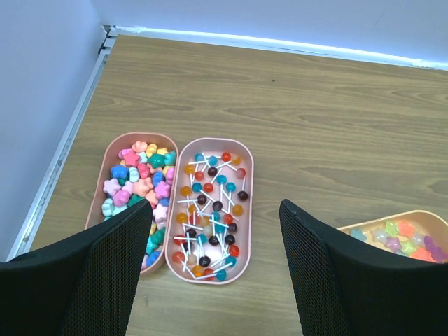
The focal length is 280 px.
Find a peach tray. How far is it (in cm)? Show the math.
Position in the image: (211, 146)
Opposite edges: (206, 283), (213, 138)
Span in pixels = √((213 − 206)² + (283 − 138)²) = 145 px
Real span ≈ 19.3 cm
Depth = focal length × real span ÷ span in pixels = 280 × 19.3 ÷ 145 = 37.3 cm
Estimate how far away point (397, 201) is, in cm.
39.4
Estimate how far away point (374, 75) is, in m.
0.489
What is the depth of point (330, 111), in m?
0.457
